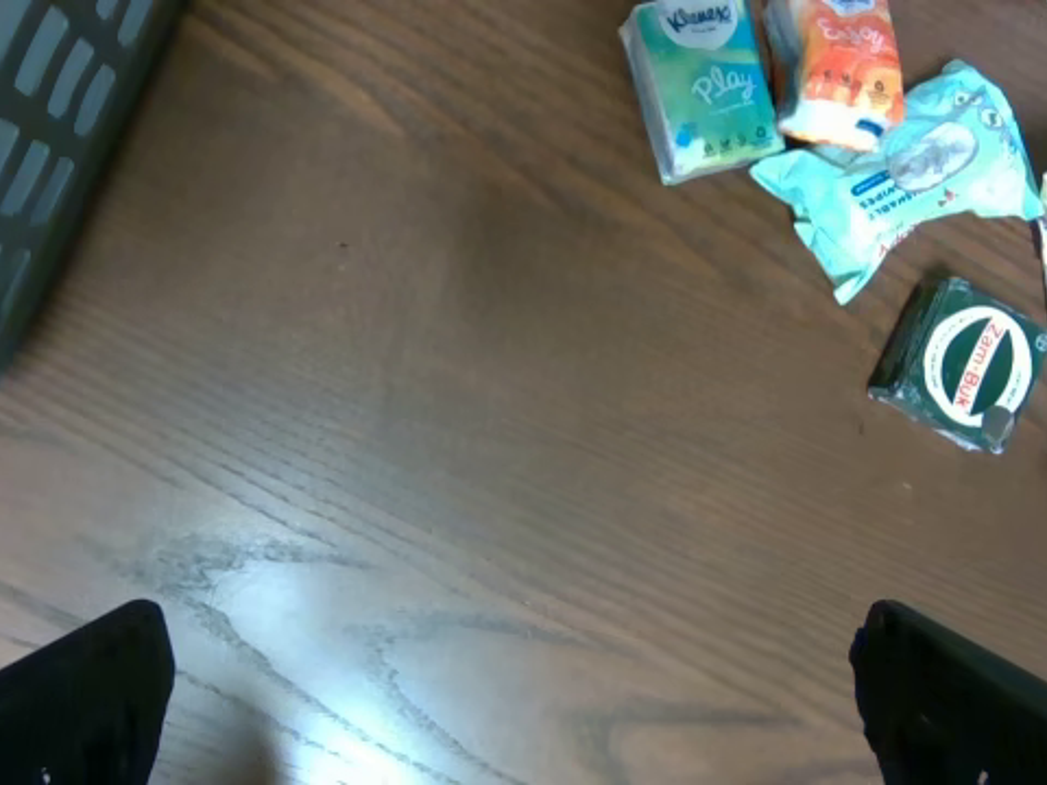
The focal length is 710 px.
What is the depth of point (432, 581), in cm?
32.2
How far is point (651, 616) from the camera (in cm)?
33.4
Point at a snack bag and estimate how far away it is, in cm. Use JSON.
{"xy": [834, 44], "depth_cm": 28.8}
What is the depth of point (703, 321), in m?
0.33
